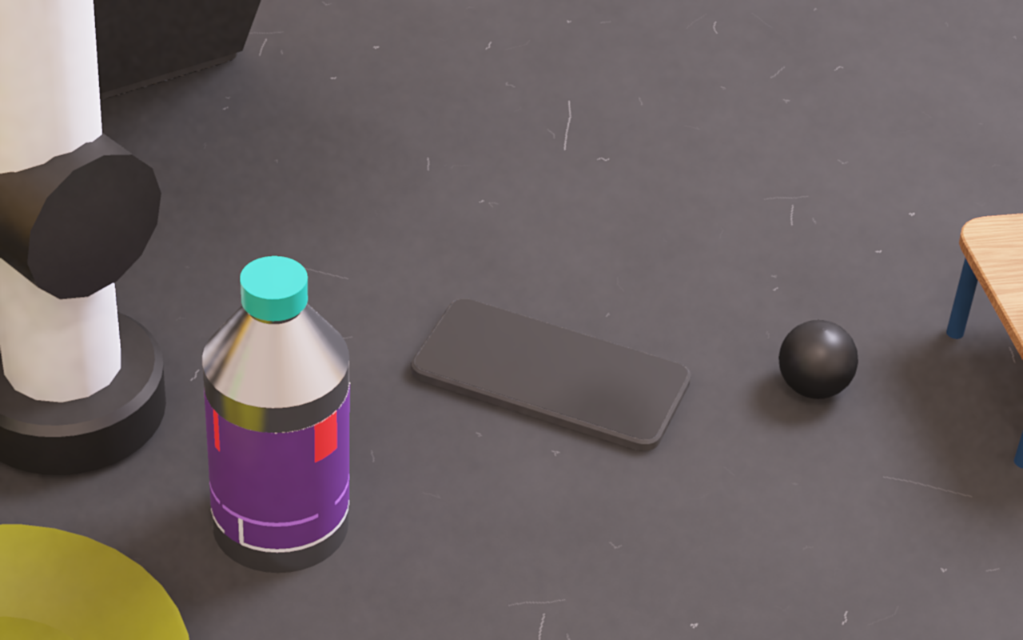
direct distance the ball seen at (818, 359)–the bottle seen at (277, 425) (centimeters):
31
the ball seen at (818, 359) observed depth (centimeters):
109
the spot at (141, 632)–the spot at (325, 138) distance (centimeters):
42
